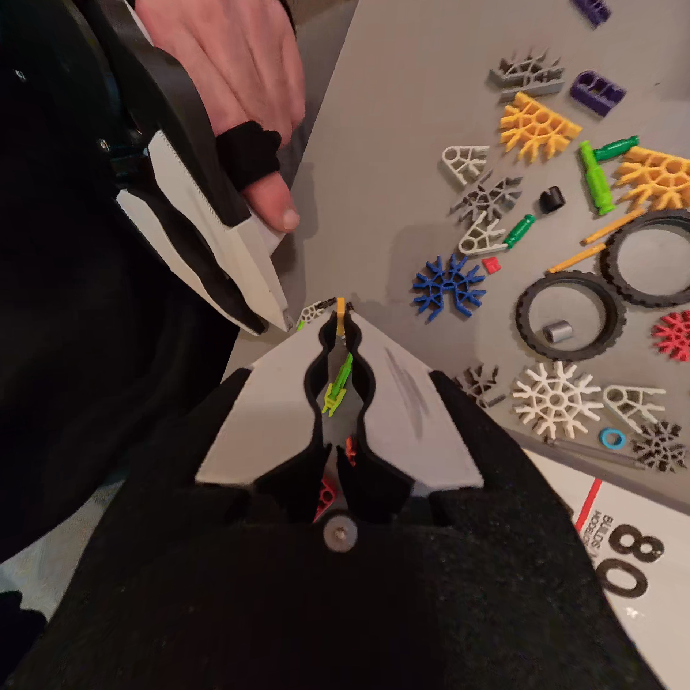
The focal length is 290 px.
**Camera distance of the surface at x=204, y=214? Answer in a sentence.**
The camera sees the surface at x=204, y=214 at a depth of 128 mm.

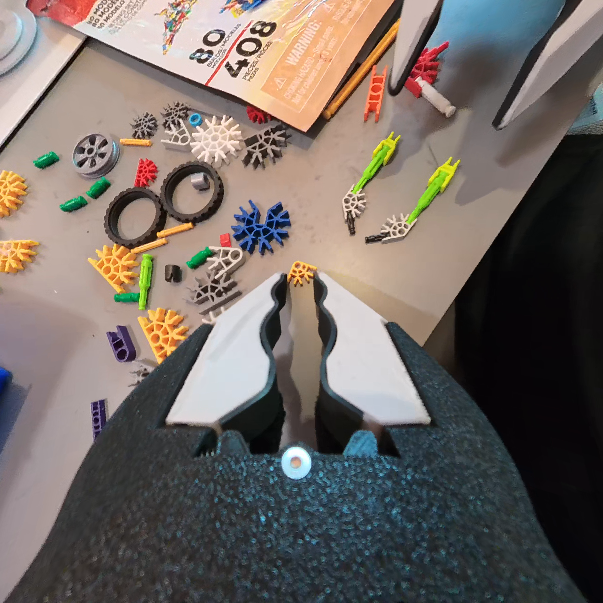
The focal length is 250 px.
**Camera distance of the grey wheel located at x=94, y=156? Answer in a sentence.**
The camera sees the grey wheel located at x=94, y=156 at a depth of 192 mm.

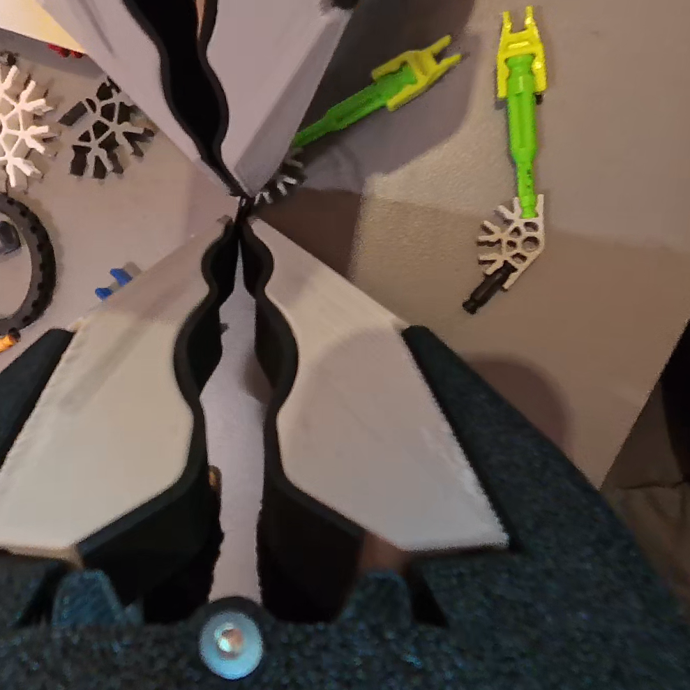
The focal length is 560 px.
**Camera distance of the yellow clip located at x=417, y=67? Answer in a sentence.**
The camera sees the yellow clip located at x=417, y=67 at a depth of 135 mm.

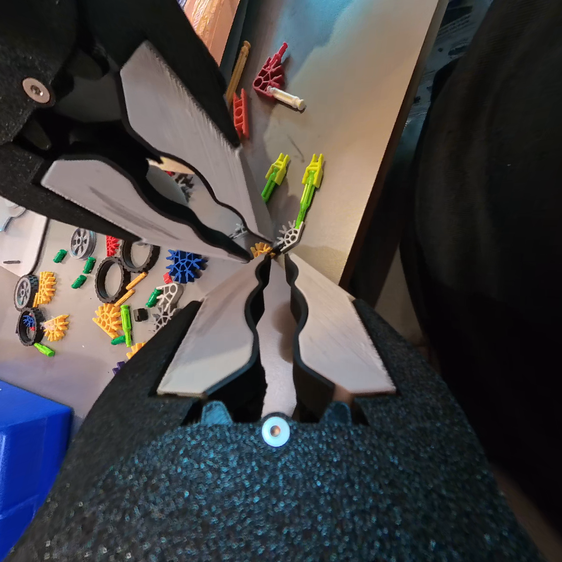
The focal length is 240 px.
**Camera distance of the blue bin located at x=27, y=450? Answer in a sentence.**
The camera sees the blue bin located at x=27, y=450 at a depth of 188 mm.

